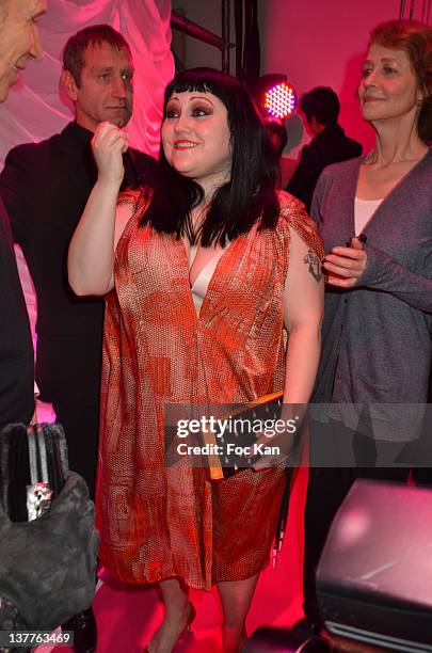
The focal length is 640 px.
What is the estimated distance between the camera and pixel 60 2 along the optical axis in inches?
114

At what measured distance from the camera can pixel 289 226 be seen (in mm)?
1660

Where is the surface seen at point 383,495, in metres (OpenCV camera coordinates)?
(0.16, 0.17, 0.63)

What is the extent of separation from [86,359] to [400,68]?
1.29m

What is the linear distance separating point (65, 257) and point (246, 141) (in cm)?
71

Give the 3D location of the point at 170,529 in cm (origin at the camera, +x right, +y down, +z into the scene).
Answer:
(-12, 55, 172)

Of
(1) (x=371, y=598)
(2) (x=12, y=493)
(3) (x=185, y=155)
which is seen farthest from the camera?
(3) (x=185, y=155)

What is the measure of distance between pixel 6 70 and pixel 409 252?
1090 millimetres

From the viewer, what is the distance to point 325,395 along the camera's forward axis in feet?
6.16

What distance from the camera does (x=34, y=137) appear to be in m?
2.83

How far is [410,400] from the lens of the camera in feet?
5.71

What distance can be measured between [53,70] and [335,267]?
193 centimetres

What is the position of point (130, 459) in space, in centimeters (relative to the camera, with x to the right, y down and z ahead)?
(-23, 37, 176)

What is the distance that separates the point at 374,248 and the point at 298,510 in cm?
174

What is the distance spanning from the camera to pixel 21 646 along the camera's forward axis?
99 centimetres

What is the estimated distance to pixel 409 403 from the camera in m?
1.75

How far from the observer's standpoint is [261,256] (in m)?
1.62

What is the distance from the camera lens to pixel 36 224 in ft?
6.59

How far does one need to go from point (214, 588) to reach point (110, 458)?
34.6 inches

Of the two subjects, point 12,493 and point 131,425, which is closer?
point 12,493

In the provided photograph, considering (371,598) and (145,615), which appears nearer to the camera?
(371,598)

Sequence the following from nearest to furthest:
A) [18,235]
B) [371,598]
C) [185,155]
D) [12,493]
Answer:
[371,598], [12,493], [185,155], [18,235]

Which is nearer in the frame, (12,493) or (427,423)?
(12,493)
